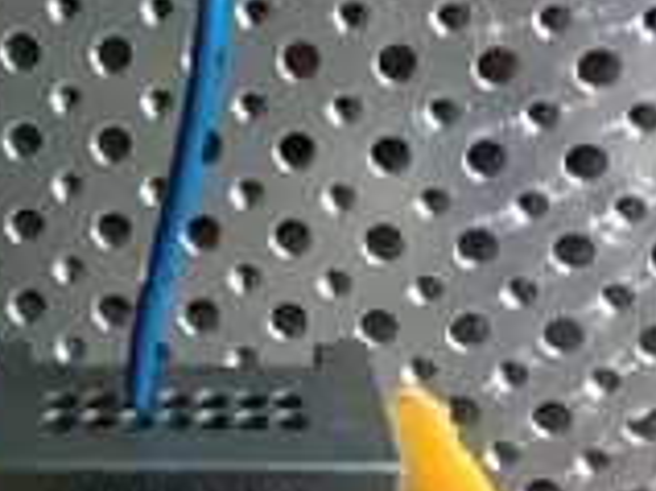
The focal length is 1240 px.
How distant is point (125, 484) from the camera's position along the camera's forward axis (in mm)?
115

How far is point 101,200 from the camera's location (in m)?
0.273

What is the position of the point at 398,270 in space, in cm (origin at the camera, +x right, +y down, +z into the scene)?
(1.5, 0.5, 27.9)

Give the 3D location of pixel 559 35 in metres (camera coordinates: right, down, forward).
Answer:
(0.047, -0.043, 0.263)

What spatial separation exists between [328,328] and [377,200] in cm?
3.2

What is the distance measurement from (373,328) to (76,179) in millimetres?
76

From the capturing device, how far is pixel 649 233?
277 mm

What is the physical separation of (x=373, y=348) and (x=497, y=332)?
0.027m

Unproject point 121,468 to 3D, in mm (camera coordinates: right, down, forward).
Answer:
(-19, 21, 114)

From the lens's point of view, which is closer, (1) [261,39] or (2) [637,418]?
(1) [261,39]

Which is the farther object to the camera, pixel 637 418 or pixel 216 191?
pixel 637 418

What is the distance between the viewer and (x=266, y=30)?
261 millimetres

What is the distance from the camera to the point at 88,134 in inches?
10.54

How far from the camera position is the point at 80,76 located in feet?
0.864

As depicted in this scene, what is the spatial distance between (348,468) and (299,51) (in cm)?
16.2

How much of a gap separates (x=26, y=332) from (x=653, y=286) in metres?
0.140

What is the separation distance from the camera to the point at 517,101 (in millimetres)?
267

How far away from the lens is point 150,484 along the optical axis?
116mm

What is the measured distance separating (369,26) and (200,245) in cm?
6.1

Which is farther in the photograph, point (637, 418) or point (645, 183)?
point (637, 418)

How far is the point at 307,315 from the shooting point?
0.283 meters
